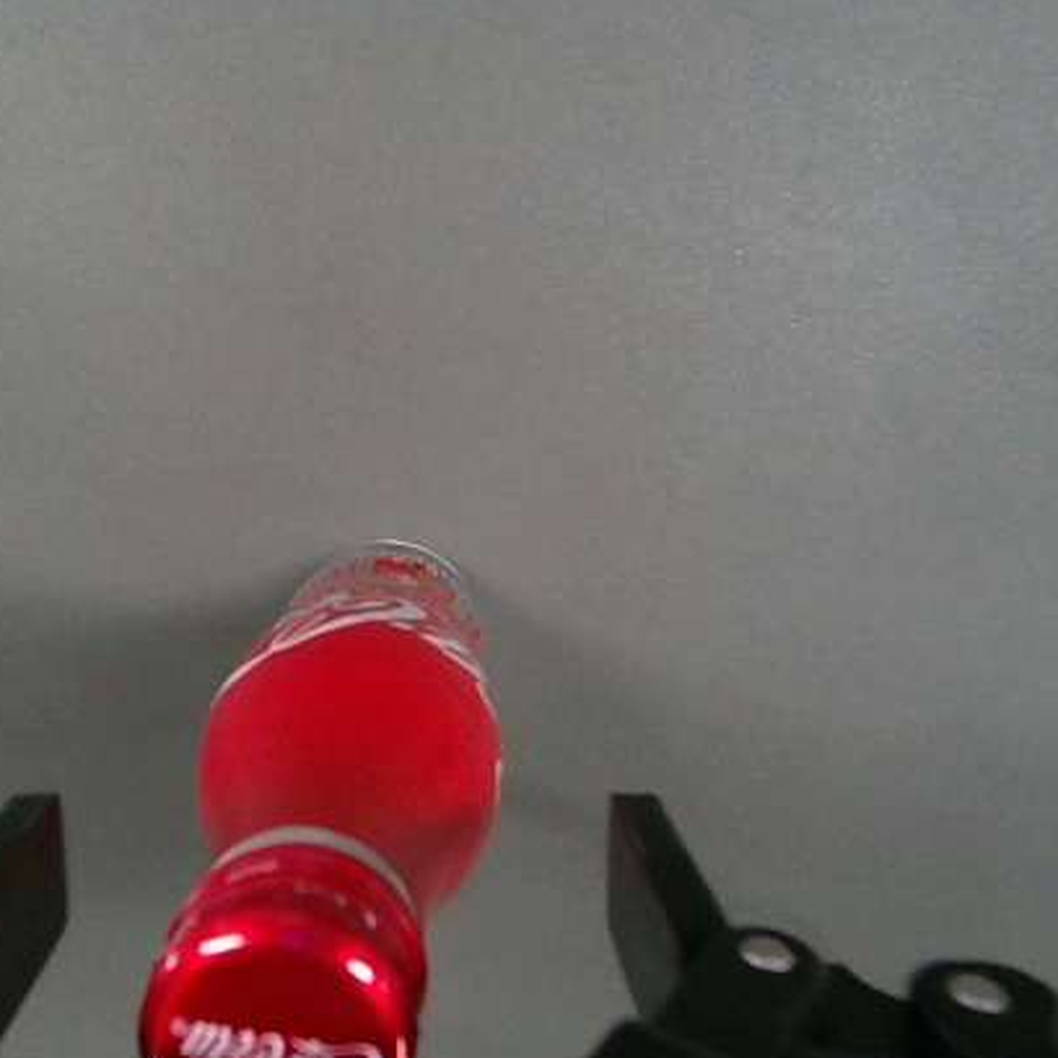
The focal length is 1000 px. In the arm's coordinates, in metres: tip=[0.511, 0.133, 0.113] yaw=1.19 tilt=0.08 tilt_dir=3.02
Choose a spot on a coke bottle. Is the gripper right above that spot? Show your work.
Coke bottle: pixel (351, 761)
Going straight down, the gripper lands at: (325, 818)
Offset right in the image: about 0.004 m
Offset up in the image: about 0.011 m
Image right, in the arm's axes = (cos(yaw), sin(yaw)) = (cos(1.19), sin(1.19)) = (0.372, 0.928)
Image up, in the arm's axes = (-sin(yaw), cos(yaw)) = (-0.928, 0.372)
Move = offset right * image right + offset up * image up = 0.004 * (0.372, 0.928) + 0.011 * (-0.928, 0.372) = (-0.009, 0.008) m
Target = tip + move = (0.511, 0.133) + (-0.009, 0.008) = (0.502, 0.141) m
Distance to move = sqrt((-0.009)^2 + 0.008^2) = 0.012 m
Lined up (within 0.02 m)? 0.012 < 0.02, so yes
